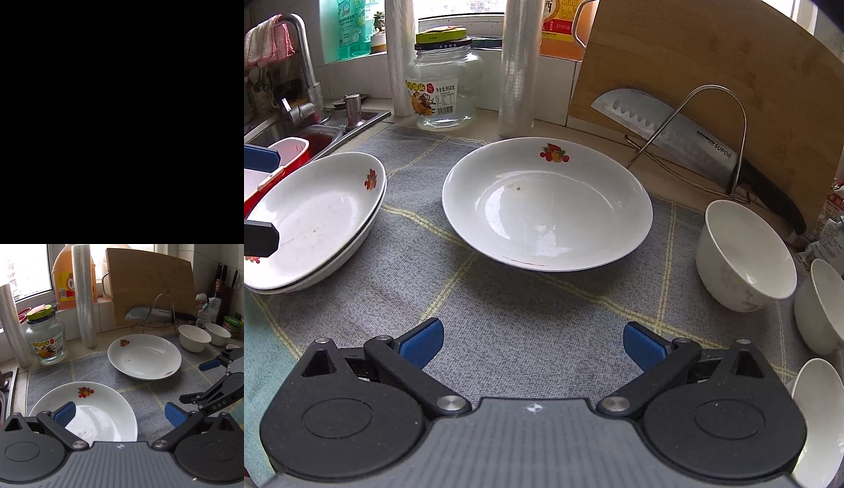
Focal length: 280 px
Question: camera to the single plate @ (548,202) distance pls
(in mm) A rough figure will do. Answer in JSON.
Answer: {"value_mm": 265}

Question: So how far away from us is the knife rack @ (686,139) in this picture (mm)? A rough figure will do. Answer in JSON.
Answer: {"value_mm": 251}

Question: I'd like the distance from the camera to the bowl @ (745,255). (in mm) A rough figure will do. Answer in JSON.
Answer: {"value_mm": 223}

